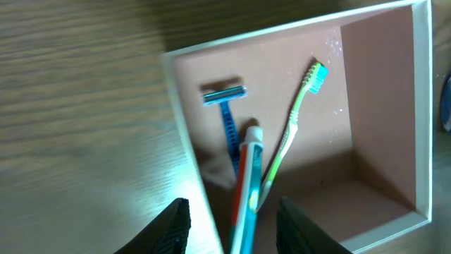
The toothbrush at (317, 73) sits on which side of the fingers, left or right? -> right
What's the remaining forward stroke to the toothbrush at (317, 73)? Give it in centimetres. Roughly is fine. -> 17 centimetres
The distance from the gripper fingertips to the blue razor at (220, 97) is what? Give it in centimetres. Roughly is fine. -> 14 centimetres
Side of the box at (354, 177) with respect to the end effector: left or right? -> right
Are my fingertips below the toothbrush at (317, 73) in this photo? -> yes
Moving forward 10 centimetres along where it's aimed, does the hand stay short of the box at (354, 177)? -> yes
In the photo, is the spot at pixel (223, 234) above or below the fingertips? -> below
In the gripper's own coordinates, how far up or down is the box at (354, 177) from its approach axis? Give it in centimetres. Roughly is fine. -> down 11 centimetres
